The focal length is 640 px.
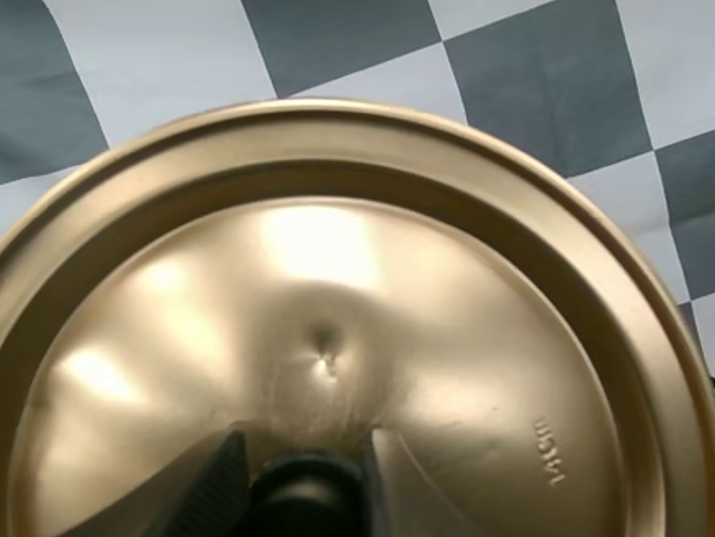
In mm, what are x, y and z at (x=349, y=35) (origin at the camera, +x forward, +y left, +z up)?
(576, 7, 208)

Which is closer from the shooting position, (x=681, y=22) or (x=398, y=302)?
(x=398, y=302)

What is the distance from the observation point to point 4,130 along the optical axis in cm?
58.9

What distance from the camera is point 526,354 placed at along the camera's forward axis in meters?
0.15

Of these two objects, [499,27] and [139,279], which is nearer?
[139,279]

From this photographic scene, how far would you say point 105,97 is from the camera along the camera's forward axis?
1.929 ft

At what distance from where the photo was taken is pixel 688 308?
63.3 cm

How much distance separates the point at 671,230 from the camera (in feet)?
2.05

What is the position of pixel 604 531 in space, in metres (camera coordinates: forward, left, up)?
(0.145, -0.058, -0.061)

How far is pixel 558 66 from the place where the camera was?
1.912ft

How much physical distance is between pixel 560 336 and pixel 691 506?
0.155ft

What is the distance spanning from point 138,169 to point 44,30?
51.6 centimetres

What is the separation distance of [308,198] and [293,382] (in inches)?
1.75

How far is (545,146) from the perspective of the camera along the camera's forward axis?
1.969ft

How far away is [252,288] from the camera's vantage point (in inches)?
6.01

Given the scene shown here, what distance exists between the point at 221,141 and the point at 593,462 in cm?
11.6
